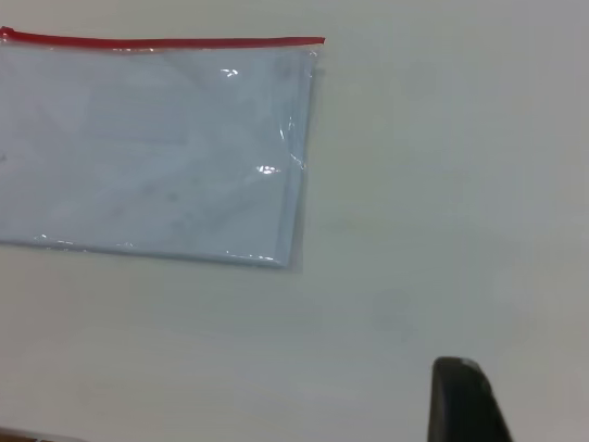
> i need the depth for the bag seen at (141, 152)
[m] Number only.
0.590
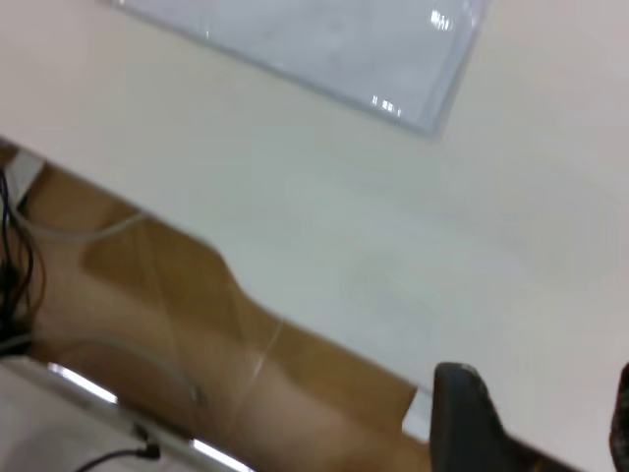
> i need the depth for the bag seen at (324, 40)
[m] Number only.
0.496
